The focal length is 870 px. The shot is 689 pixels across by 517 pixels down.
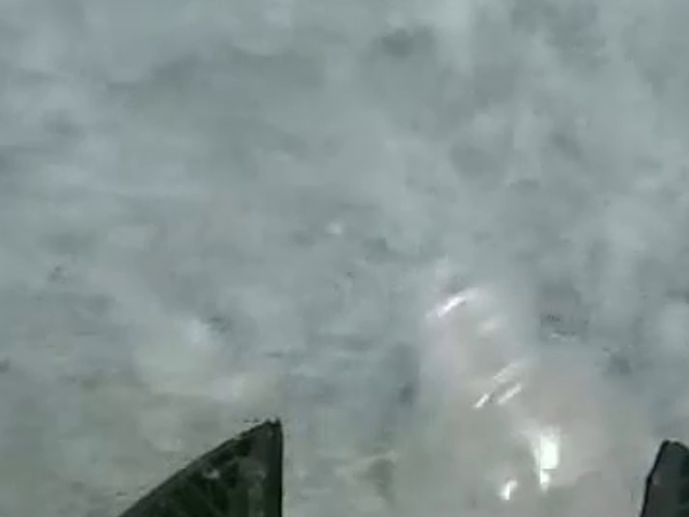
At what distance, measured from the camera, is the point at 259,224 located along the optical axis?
0.495 feet

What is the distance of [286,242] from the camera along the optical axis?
152 mm

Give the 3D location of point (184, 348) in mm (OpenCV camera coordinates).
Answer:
(-29, 16, 159)

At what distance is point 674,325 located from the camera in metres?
0.155

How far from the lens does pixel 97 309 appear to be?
157 millimetres

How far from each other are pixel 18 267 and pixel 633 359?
11.2 cm

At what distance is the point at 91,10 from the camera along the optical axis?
13.9cm

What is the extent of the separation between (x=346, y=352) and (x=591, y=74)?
0.064 meters

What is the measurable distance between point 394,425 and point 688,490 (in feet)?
0.201

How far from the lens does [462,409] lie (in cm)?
16.3

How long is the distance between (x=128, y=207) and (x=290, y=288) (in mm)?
31

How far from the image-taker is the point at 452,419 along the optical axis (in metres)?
0.163

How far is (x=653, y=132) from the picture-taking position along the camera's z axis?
0.144 m

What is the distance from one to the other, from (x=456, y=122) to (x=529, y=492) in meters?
0.075

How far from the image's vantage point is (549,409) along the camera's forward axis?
0.162 meters

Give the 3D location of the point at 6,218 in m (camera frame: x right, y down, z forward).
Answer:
(-0.057, -0.007, 0.151)

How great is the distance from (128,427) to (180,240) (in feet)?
0.130

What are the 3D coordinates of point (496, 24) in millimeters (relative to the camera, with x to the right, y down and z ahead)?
(24, -37, 139)
